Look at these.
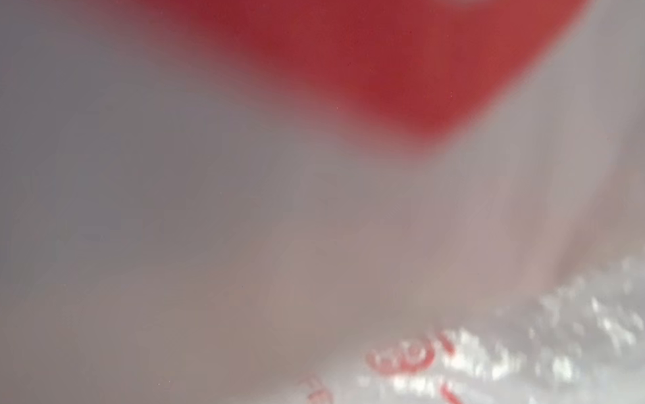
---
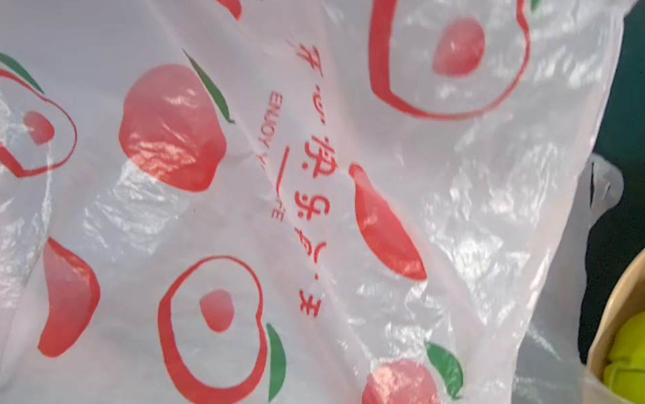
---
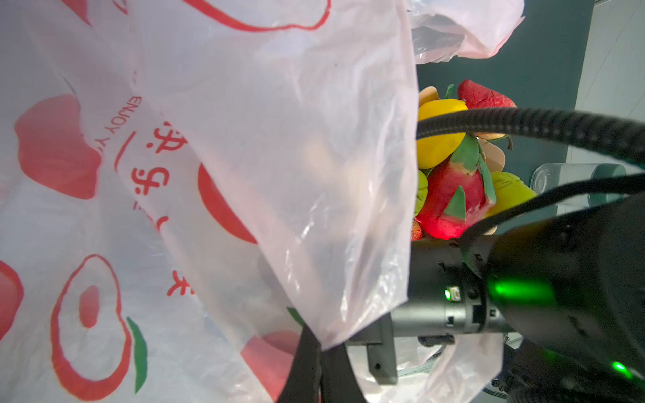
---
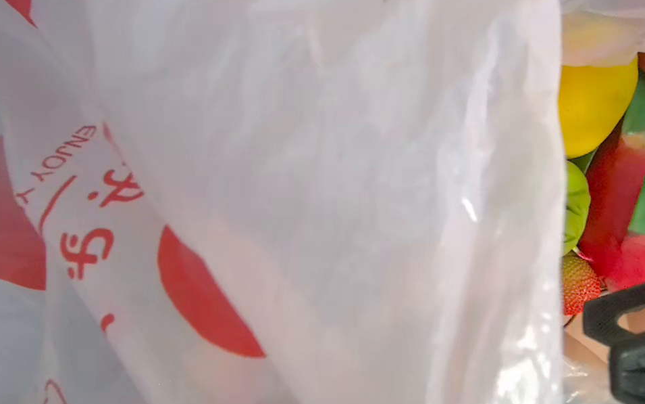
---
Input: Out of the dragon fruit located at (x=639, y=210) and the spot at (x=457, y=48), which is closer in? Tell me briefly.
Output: The spot at (x=457, y=48) is closer to the camera.
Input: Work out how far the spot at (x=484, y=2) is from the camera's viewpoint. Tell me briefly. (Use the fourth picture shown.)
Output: I'd estimate 8.3 centimeters.
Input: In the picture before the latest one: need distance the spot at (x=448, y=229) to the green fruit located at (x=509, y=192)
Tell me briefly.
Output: Just about 10.1 centimeters.
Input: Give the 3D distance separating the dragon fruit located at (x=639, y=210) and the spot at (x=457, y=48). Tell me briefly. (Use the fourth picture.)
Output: ~25.6 centimeters
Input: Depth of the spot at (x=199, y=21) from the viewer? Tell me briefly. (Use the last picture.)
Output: The spot at (x=199, y=21) sits about 10.4 centimeters away.
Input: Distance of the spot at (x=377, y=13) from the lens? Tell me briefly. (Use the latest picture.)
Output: Its depth is about 9.0 centimeters.
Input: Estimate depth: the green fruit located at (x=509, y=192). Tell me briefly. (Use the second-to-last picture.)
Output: Somewhere near 30.1 centimeters.
